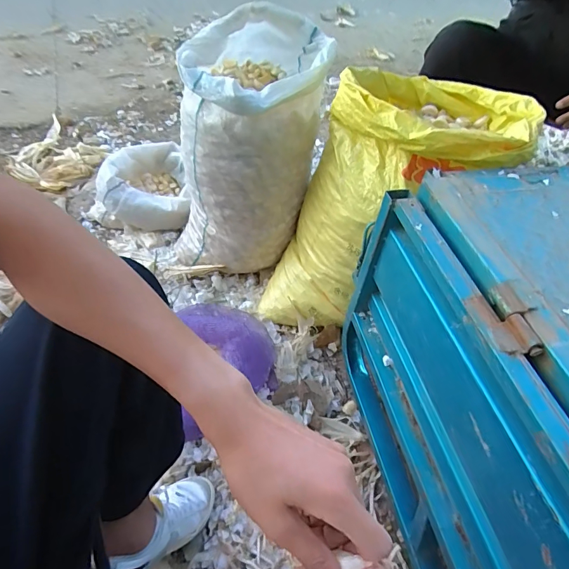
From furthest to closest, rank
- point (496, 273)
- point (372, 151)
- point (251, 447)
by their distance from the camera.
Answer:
point (372, 151) → point (496, 273) → point (251, 447)

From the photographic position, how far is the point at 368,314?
30.54 inches

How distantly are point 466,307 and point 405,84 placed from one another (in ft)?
2.117

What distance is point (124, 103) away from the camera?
1.579 meters

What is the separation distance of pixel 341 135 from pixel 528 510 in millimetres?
646

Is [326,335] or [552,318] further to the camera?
[326,335]

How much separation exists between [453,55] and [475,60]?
7.1 cm

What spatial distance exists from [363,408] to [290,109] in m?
0.610

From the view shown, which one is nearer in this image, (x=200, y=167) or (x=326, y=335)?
(x=200, y=167)

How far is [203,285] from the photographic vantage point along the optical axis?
1034 millimetres

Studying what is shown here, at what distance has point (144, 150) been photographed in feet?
4.006

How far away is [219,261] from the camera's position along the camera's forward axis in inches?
40.17

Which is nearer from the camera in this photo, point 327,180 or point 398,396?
point 398,396

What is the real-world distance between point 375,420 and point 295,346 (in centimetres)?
24.0

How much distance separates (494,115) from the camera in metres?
0.852

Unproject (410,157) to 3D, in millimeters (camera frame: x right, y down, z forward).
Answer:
(223, -225, 706)

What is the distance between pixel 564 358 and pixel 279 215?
647mm

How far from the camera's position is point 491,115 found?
864 mm

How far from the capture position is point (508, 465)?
425 millimetres

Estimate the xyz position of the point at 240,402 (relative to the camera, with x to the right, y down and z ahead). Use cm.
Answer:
(-3.2, 8.5, 28.7)

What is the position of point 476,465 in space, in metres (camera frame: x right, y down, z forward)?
(0.230, 0.218, 0.477)

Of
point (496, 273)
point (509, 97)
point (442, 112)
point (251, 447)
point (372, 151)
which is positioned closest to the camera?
point (251, 447)

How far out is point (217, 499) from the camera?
0.744 m
